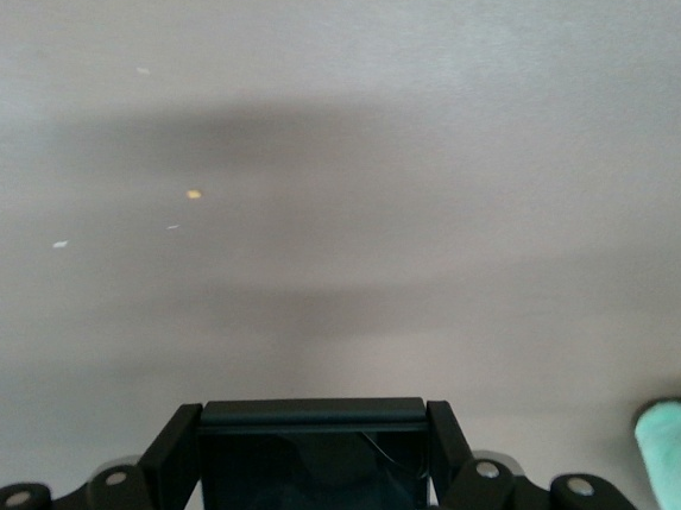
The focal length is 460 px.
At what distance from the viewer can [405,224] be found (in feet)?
0.793

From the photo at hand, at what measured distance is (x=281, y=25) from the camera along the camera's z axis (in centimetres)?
21.1

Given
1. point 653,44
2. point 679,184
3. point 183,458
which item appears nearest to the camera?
point 183,458

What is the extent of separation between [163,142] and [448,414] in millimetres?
185

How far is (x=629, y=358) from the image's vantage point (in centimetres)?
26.5

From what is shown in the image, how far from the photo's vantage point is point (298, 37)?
0.213m

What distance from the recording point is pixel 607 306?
0.834 ft

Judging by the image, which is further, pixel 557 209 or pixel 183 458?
pixel 557 209

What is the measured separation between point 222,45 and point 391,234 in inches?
4.87

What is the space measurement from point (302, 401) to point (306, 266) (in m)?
0.110

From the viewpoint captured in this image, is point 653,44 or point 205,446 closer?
point 205,446

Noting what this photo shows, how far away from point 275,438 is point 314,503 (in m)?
0.025

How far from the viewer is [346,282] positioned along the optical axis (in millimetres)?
254

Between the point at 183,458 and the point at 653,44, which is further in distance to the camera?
the point at 653,44

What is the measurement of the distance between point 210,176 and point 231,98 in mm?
41

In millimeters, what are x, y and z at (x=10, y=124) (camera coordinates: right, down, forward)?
(-165, -65, 229)

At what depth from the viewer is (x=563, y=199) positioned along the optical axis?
23.5cm

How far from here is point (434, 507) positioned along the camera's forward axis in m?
0.090

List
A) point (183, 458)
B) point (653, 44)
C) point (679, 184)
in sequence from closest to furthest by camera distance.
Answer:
point (183, 458) < point (653, 44) < point (679, 184)

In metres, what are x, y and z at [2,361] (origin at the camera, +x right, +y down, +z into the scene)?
(-0.202, 0.064, 0.275)

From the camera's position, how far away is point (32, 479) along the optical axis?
30.5cm

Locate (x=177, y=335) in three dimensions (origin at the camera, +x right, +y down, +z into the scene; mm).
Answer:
(-94, 47, 267)

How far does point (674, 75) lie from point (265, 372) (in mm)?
262
